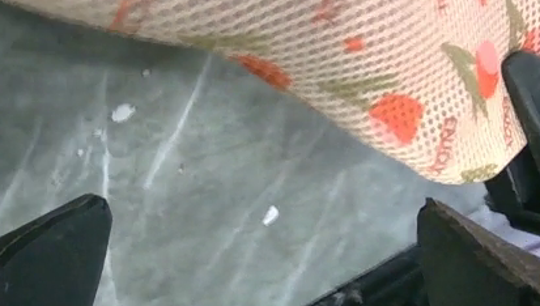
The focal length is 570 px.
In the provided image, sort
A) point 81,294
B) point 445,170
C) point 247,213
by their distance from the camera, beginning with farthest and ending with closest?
1. point 247,213
2. point 445,170
3. point 81,294

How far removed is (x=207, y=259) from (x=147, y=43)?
105 millimetres

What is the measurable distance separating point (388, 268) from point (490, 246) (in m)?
0.31

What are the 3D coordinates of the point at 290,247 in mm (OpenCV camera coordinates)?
(11, 49, 296)

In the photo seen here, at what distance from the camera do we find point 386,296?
396 mm

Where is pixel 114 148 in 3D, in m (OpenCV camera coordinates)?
(-0.051, -0.002, 0.189)

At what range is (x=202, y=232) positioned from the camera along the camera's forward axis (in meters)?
0.24

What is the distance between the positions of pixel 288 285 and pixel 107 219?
173mm

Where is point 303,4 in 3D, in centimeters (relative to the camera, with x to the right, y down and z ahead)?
(0.9, -3.7, 13.9)

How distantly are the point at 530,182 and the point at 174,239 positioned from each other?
0.17 metres

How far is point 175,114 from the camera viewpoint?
0.20 meters

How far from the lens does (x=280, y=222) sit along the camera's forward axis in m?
0.28

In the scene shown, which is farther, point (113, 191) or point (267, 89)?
point (267, 89)

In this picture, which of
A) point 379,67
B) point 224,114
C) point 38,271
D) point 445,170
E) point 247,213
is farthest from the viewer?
point 247,213

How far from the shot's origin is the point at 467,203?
19.16 inches

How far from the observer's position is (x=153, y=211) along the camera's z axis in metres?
0.21

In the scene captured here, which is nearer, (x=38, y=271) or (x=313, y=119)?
(x=38, y=271)

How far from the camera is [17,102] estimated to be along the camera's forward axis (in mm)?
158

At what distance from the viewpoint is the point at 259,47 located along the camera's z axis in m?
0.15

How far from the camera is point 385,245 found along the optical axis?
1.266 ft

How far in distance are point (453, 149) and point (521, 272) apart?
101 mm

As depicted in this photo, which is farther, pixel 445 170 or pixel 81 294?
pixel 445 170

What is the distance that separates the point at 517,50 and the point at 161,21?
148mm
